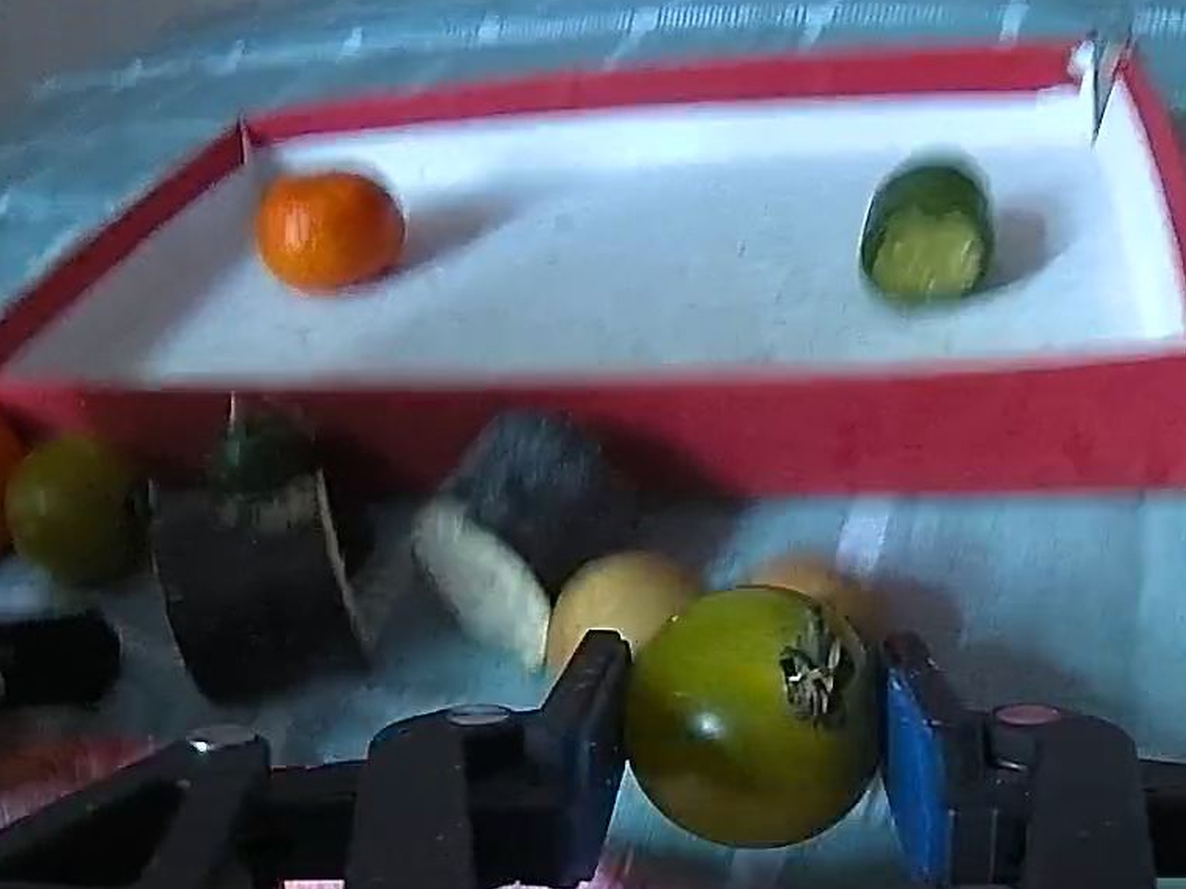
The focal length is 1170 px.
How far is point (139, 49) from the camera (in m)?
0.726
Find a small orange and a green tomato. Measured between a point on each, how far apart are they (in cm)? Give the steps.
Small orange: at (332, 233), depth ≈ 32.1 cm
Green tomato: at (757, 697), depth ≈ 12.6 cm
Offset across the image ≈ 14.4 cm
Depth offset = 32.1 - 12.6 = 19.5 cm
Total distance = √(offset across the image² + depth offset²) = √(14.4² + 19.5²) = 24.2 cm
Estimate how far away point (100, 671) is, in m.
0.197
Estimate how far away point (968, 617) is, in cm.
20.3
